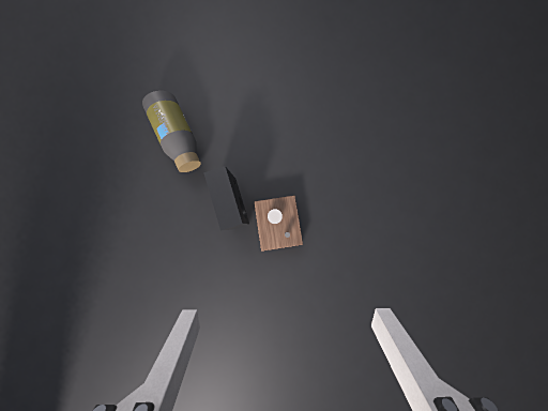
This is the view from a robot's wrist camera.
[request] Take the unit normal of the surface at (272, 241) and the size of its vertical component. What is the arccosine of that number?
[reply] Roughly 0 degrees
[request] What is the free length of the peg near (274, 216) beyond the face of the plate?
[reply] Roughly 0.9 centimeters
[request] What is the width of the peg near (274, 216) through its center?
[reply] Roughly 1.9 centimeters
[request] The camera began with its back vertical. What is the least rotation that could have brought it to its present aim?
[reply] Roughly 85 degrees
